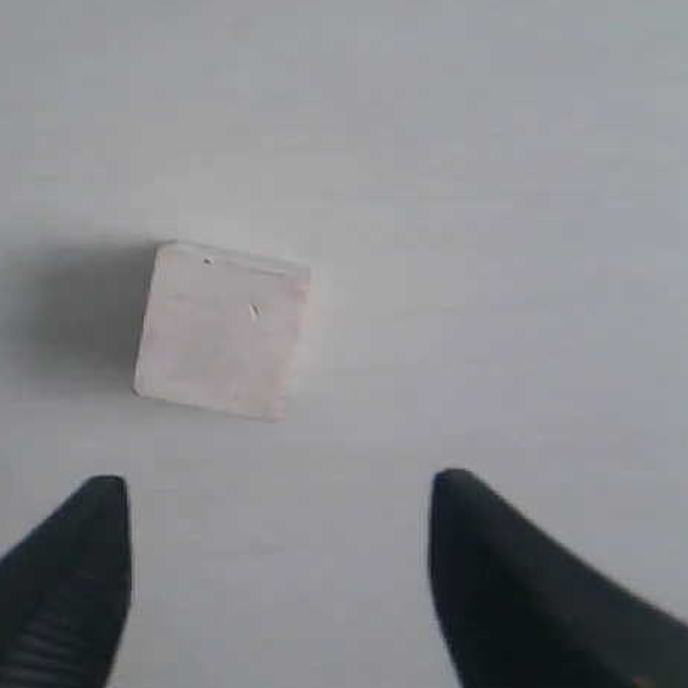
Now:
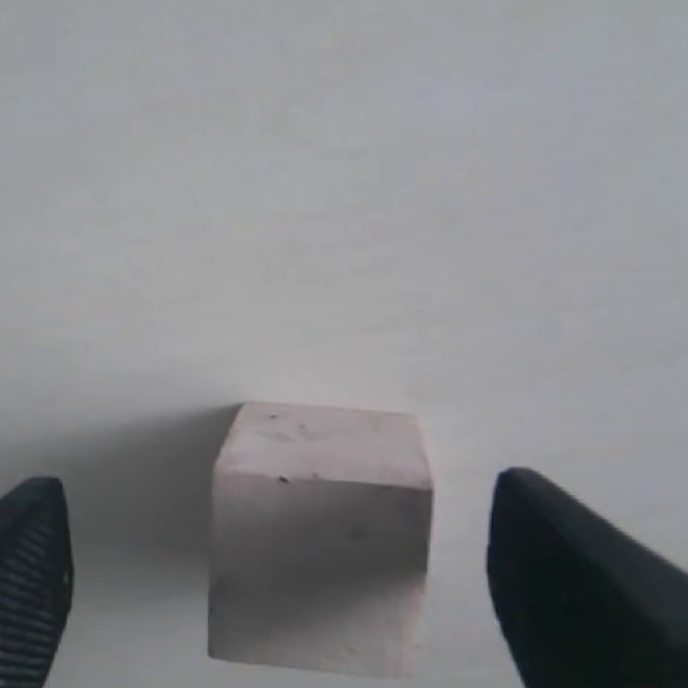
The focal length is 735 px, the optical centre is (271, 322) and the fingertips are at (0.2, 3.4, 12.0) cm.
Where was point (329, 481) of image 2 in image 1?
[239, 266]
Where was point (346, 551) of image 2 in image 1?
[244, 321]
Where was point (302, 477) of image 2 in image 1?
[221, 262]
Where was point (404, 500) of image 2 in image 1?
[289, 285]
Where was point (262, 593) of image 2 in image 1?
[179, 346]
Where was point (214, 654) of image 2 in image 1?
[137, 390]
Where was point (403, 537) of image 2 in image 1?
[285, 313]
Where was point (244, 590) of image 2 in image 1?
[166, 342]
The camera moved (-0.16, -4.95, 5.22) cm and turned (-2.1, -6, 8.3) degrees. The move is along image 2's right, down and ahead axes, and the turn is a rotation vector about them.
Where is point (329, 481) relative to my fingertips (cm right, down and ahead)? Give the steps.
Same point in image 1: (239, 266)
Lens distortion: small
Without the rotation = (239, 266) rotated by (2.1, 6, -8.3) degrees = (306, 239)
Disparity in y = 239 - 481 = -242 px
Pixels from centre = 239 - 322 = -83 px
Depth = (focal length · move down - pixels from centre · move ahead) / disparity = (735 · (-4.95) - (-83) · 5.22) / (-242) = (-3638.25 - (-433.26)) / (-242) = -3204.99 / (-242) = 13.2 cm
Right of the camera = (x - centre x) · depth / focal length = (329 - 271) · 13.2 / 735 = 1.0 cm
Down from the camera = (y - centre y) · depth / focal length = (481 - 322) · 13.2 / 735 = 2.9 cm
From the fingertips = (right, down, depth) - fingertips = (1.0, 2.9, 13.2) - (0.2, 3.4, 12.0) = (0.8, -0.5, 1.2) cm
If I closed now, would that point be between the fingertips? maybe
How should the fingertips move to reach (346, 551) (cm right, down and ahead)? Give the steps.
Same point in image 1: (244, 321)
Lens distortion: small
Without the rotation = (244, 321) rotated by (2.1, 6, -8.3) degrees = (319, 292)
Disparity in y = 292 - 551 = -259 px
Pixels from centre = 292 - 322 = -30 px
Depth = (focal length · move down - pixels from centre · move ahead) / disparity = (735 · (-4.95) - (-30) · 5.22) / (-259) = (-3638.25 - (-156.6)) / (-259) = -3481.65 / (-259) = 13.4 cm
Right of the camera = (x - centre x) · depth / focal length = (346 - 271) · 13.4 / 735 = 1.4 cm
Down from the camera = (y - centre y) · depth / focal length = (551 - 322) · 13.4 / 735 = 4.2 cm
From the fingertips = (right, down, depth) - fingertips = (1.4, 4.2, 13.4) - (0.2, 3.4, 12.0) = (1.2, 0.8, 1.4) cm
If I closed now, would that point be between the fingertips? maybe
